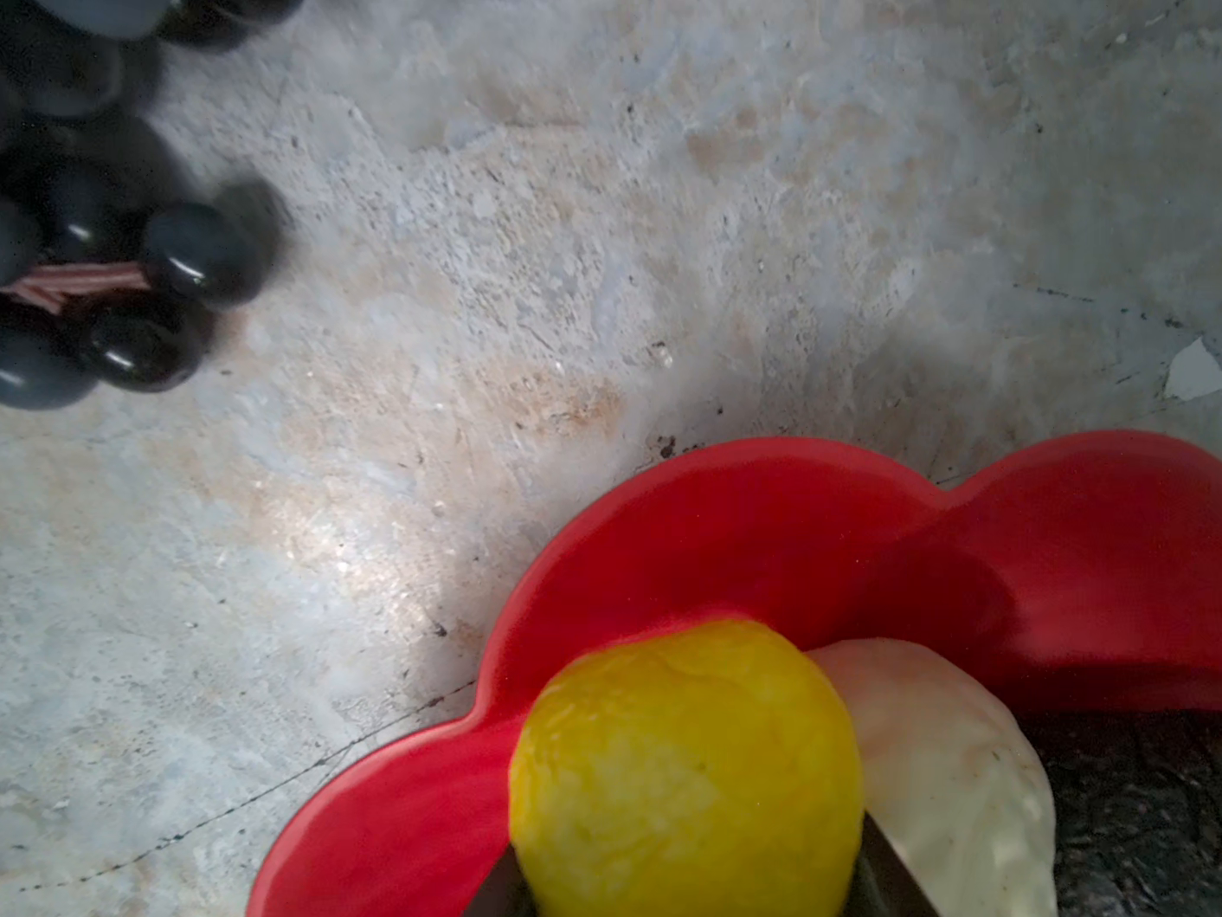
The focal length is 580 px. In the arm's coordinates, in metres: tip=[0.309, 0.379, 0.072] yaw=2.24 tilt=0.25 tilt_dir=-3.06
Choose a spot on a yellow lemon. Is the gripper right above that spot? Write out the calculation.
Yellow lemon: at (685, 765)
Where the gripper would land: (690, 842)
Offset right in the image ≈ -0.003 m
Offset up in the image ≈ 0.029 m
Image right, in the arm's axes = (cos(yaw), sin(yaw)) = (cos(2.24), sin(2.24)) = (-0.620, 0.784)
Image up, in the arm's axes = (-sin(yaw), cos(yaw)) = (-0.784, -0.620)
Move = offset right × image right + offset up × image up = -0.003 × (-0.620, 0.784) + 0.029 × (-0.784, -0.620) = (-0.021, -0.020) m
Target = tip + move = (0.309, 0.379) + (-0.021, -0.020) = (0.288, 0.359) m
Length of the move = √((-0.021)² + (-0.020)²) = 0.029 m
Lined up (within 0.02 m)? 0.029 ≥ 0.02, so no
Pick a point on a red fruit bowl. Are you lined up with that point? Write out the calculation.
Red fruit bowl: at (1090, 574)
Where the gripper would land: (690, 842)
Offset right in the image ≈ 0.092 m
Offset up in the image ≈ 0.029 m
Image right, in the arm's axes = (cos(yaw), sin(yaw)) = (cos(2.24), sin(2.24)) = (-0.620, 0.784)
Image up, in the arm's axes = (-sin(yaw), cos(yaw)) = (-0.784, -0.620)
Move = offset right × image right + offset up × image up = 0.092 × (-0.620, 0.784) + 0.029 × (-0.784, -0.620) = (-0.080, 0.054) m
Target = tip + move = (0.309, 0.379) + (-0.080, 0.054) = (0.229, 0.433) m
Length of the move = √((-0.080)² + 0.054²) = 0.097 m
Lined up (within 0.02 m)? 0.097 ≥ 0.02, so no
